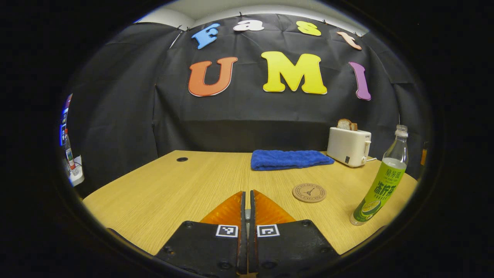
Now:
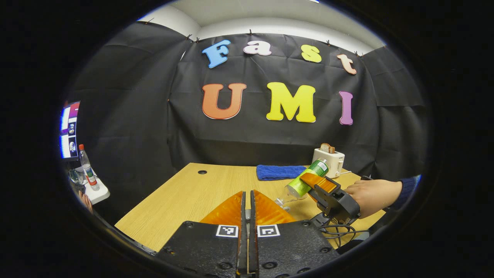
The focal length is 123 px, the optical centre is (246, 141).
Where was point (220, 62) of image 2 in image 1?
[209, 42]
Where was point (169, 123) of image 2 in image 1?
[156, 108]
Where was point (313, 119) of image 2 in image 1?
[324, 91]
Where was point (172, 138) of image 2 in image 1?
[159, 124]
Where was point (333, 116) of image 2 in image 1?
[347, 88]
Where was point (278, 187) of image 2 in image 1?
[278, 180]
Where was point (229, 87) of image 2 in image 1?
[218, 62]
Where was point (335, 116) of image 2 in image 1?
[350, 89]
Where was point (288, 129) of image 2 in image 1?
[293, 102]
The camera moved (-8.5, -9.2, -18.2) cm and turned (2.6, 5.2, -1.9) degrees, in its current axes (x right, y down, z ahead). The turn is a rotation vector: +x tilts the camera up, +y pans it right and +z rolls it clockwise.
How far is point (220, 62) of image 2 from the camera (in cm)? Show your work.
Same point in image 1: (209, 42)
Lens distortion: too large to triangulate
Depth ≈ 77.1 cm
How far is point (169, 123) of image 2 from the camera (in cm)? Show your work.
Same point in image 1: (156, 108)
Lens distortion: too large to triangulate
Depth ≈ 76.3 cm
